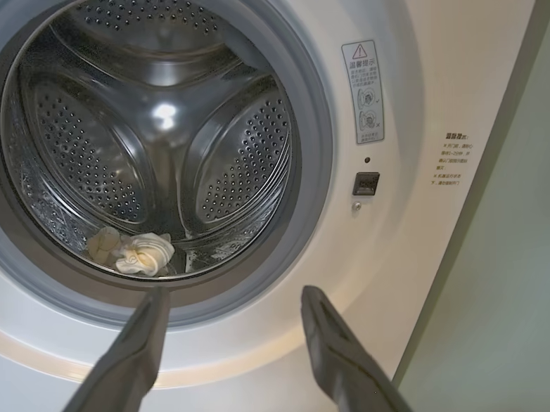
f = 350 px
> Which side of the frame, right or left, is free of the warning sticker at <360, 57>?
Left.
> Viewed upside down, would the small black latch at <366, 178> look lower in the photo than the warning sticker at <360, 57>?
No.
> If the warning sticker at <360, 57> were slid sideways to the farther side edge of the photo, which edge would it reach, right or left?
Left.
